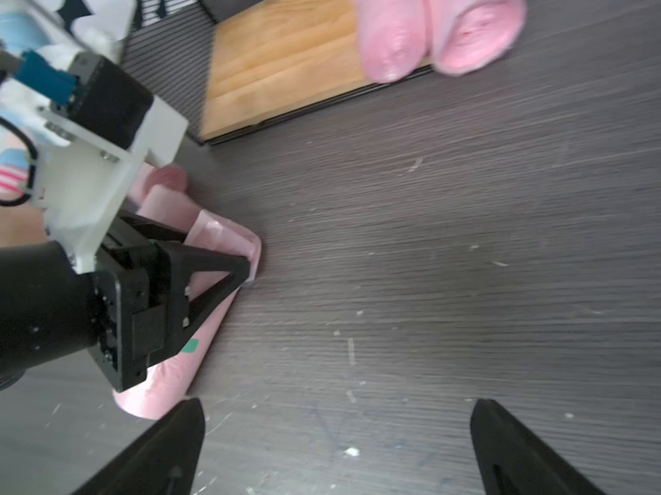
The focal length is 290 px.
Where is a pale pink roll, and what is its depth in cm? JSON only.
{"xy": [477, 15], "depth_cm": 17.7}
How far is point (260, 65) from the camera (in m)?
0.30
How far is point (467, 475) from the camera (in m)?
0.16
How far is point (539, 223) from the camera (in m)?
0.17
